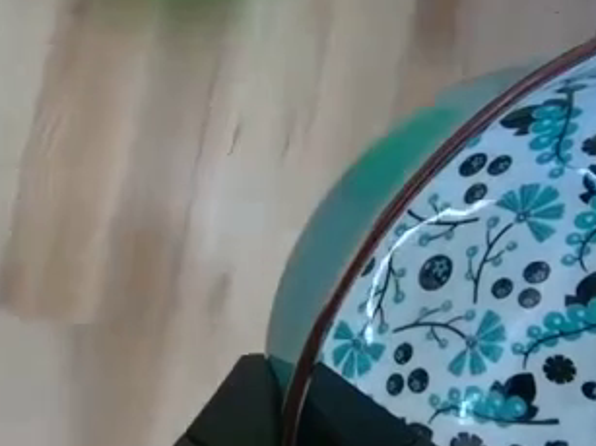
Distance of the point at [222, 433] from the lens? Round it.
7cm
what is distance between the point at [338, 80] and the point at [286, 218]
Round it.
8cm
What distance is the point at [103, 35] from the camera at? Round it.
29cm
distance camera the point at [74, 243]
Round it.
28cm
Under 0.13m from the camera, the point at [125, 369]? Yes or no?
no
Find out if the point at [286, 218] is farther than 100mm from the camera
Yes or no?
yes
